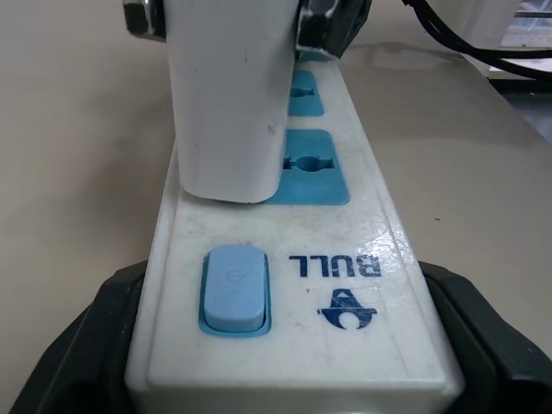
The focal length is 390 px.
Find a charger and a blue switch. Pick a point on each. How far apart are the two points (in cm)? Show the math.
Charger: pixel (227, 99), depth ≈ 7.0 cm
Blue switch: pixel (236, 289), depth ≈ 7.1 cm
Gap across the image ≈ 3.4 cm
Depth gap = 7.1 - 7.0 = 0.1 cm
Distance = √(gap across the image² + depth gap²) = √(3.4² + 0.1²) = 3.4 cm
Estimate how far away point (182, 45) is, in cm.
6.6
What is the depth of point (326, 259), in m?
0.081
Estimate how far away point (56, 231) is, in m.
0.117
